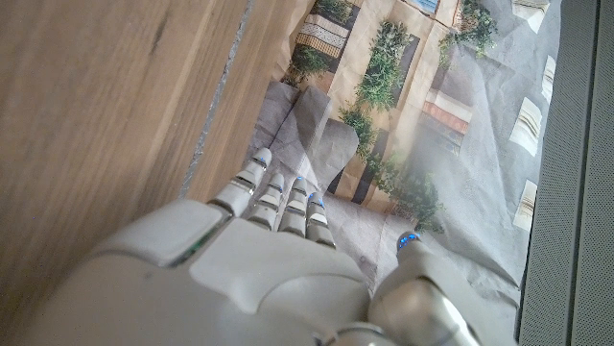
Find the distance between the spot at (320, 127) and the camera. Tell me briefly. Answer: 0.546 meters from the camera.
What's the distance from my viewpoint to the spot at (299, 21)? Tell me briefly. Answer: I'd say 0.575 meters.
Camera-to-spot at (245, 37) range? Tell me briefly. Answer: 0.299 meters from the camera.
